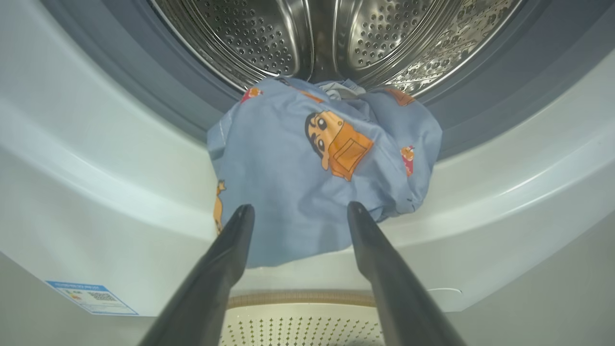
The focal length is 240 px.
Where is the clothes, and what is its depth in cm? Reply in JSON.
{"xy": [317, 173], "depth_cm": 13.1}
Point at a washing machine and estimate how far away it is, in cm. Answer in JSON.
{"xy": [480, 202], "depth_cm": 20.2}
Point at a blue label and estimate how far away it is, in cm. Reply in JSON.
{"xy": [92, 297], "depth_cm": 28.8}
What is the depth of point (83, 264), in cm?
23.1
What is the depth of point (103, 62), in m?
0.125
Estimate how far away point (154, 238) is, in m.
0.201
